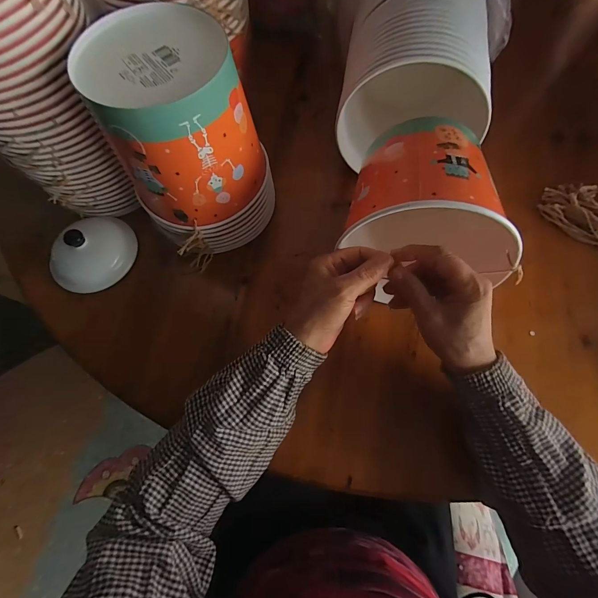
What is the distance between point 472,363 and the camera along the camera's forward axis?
10.01 inches

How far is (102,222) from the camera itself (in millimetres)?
395

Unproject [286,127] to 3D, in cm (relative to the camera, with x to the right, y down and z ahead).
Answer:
(-2.0, -26.8, 47.8)

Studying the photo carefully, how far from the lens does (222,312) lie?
0.38 metres

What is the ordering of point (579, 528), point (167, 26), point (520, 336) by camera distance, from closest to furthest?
point (579, 528)
point (167, 26)
point (520, 336)

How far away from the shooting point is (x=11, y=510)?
0.95 m

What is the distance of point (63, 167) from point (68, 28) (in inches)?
5.08

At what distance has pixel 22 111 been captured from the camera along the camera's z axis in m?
0.28

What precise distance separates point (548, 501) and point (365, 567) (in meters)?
0.22

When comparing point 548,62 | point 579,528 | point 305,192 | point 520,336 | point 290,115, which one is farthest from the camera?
point 548,62

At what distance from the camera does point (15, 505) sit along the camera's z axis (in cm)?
95.4

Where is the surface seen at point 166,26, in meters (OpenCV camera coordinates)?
(-0.115, -0.238, 0.268)

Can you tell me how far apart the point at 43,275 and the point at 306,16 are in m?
0.58

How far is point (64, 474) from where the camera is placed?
108.2 cm

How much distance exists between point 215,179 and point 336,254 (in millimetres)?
140

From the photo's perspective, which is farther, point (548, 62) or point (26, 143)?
point (548, 62)

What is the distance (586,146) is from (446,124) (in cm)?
32.3

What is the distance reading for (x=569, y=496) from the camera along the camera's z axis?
239 millimetres

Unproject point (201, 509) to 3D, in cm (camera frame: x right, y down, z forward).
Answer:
(-8.6, 18.6, 27.0)

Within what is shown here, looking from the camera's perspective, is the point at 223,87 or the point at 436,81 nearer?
the point at 223,87

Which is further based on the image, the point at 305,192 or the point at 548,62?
the point at 548,62

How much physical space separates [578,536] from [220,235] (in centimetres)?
43.4

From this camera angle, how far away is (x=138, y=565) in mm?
230
